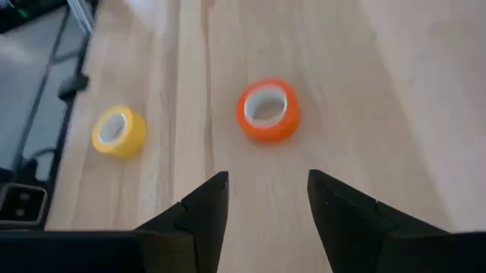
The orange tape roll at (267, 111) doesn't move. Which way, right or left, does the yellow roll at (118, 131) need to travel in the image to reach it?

right

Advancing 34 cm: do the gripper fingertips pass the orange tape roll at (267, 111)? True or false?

true

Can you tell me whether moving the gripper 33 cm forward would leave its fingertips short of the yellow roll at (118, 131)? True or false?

false

